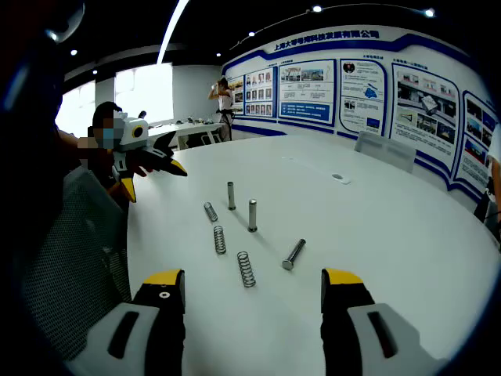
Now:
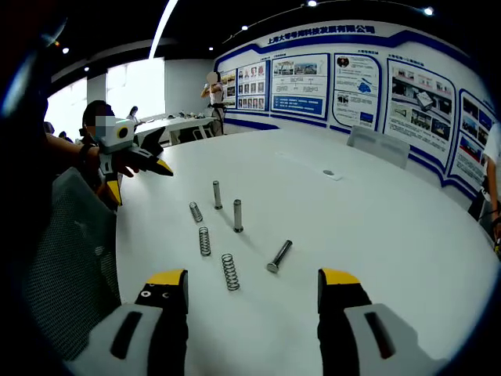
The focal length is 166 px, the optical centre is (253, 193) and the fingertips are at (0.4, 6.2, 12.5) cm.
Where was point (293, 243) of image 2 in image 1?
[306, 242]
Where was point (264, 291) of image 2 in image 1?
[279, 287]
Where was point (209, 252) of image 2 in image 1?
[224, 250]
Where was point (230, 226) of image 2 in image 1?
[244, 226]
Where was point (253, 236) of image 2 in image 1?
[267, 236]
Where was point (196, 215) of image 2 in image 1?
[211, 215]
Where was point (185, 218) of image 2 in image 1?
[199, 217]
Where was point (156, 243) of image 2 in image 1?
[169, 241]
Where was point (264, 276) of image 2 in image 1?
[279, 274]
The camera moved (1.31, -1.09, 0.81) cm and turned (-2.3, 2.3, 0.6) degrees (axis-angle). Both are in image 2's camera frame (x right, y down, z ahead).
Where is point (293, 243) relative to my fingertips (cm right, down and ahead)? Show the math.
In image 1: (306, 242)
Lens distortion: small
Without the rotation = (306, 242) rotated by (2.3, -2.3, -0.6) degrees = (299, 234)
Shift in y = 234 - 243 = -9 px, too small to triangulate
Depth: about 25.5 cm
Right of the camera: about 6.4 cm
Down from the camera: about 8.2 cm
From the fingertips = (right, down, depth) - fingertips = (6.4, 8.2, 25.5) - (0.4, 6.2, 12.5) = (6.0, 2.0, 13.0) cm
If I closed now, would that point be between the fingertips? no
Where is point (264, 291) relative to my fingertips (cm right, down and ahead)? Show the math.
In image 1: (279, 287)
Lens distortion: large, but it mostly cancels out here
Without the rotation = (279, 287) rotated by (2.3, -2.3, -0.6) degrees = (273, 278)
Shift in y = 278 - 291 = -13 px
Pixels from centre = 278 - 193 = 85 px
Depth = (focal length * move down - pixels from centre * move ahead) / shift = (166 * (-1.09) - 85 * 0.81) / (-13) = (-180.94 - 68.85) / (-13) = -249.79 / (-13) = 19.2 cm
Right of the camera: about 1.5 cm
Down from the camera: about 13.0 cm
From the fingertips = (right, down, depth) - fingertips = (1.5, 13.0, 19.2) - (0.4, 6.2, 12.5) = (1.1, 6.8, 6.7) cm
If I closed now, would that point be between the fingertips? no
